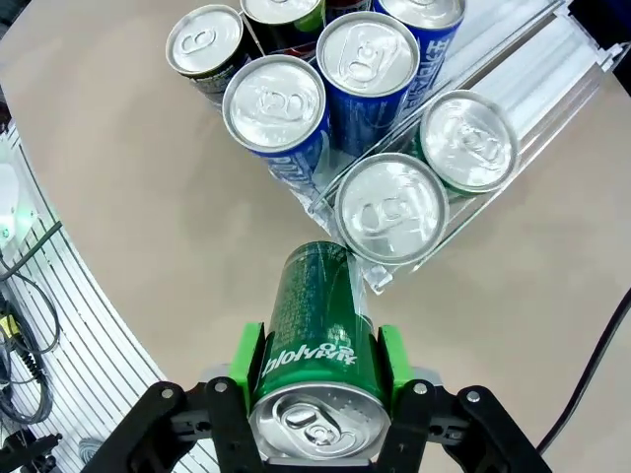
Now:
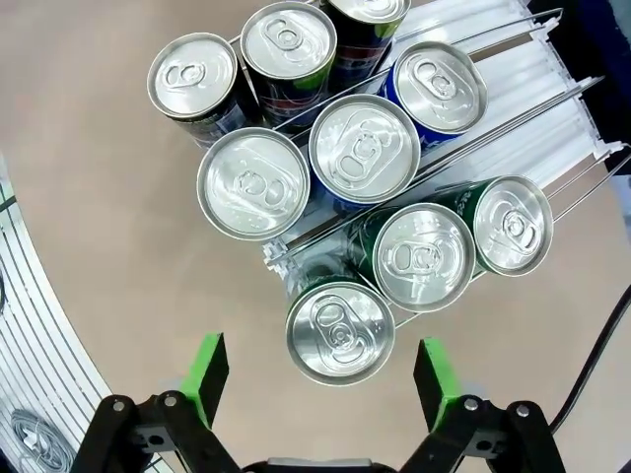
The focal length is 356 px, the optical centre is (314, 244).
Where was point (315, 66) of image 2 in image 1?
[309, 8]
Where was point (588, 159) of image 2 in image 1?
[593, 68]
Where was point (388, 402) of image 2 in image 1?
[458, 344]
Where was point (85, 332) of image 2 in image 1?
[141, 329]
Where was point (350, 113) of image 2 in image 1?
[347, 32]
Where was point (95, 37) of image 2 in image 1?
[109, 58]
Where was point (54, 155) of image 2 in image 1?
[89, 168]
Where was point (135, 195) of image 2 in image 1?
[172, 184]
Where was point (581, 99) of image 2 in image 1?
[570, 14]
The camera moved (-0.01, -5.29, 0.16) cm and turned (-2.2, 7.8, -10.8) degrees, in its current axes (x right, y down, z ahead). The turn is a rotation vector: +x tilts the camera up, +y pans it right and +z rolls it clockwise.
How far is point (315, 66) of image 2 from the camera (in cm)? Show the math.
Same point in image 1: (309, 8)
Lens distortion: too large to triangulate
Estimated depth ≈ 17.0 cm
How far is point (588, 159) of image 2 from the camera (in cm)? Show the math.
Same point in image 1: (593, 68)
Lens distortion: too large to triangulate
Estimated depth ≈ 30.0 cm
